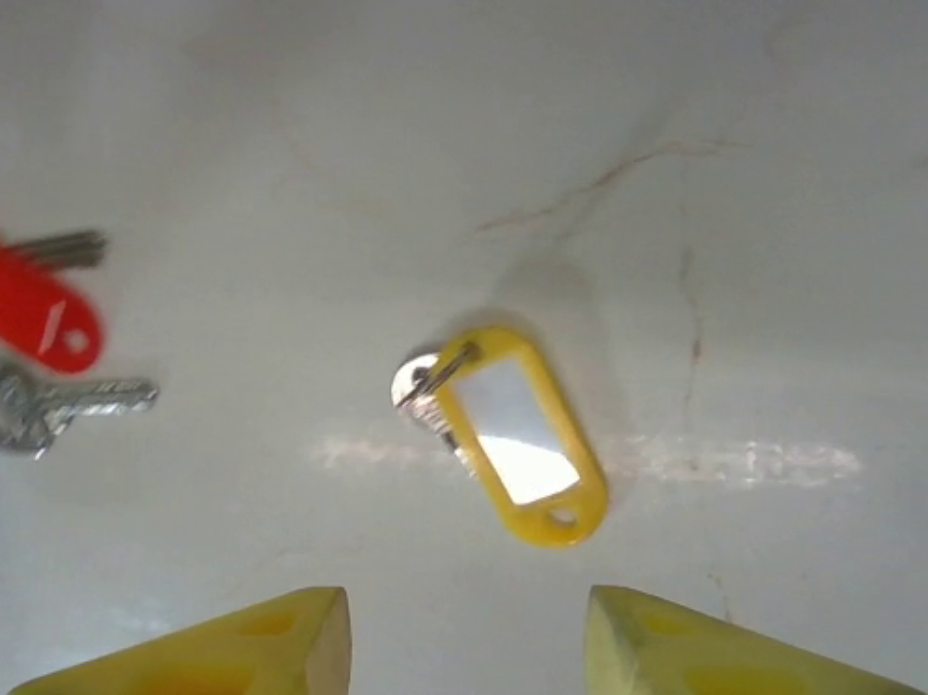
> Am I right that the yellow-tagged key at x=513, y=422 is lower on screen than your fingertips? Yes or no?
no
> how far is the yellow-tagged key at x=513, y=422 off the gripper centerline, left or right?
9 millimetres to the right
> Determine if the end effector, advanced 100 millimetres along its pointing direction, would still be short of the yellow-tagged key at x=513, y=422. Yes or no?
no
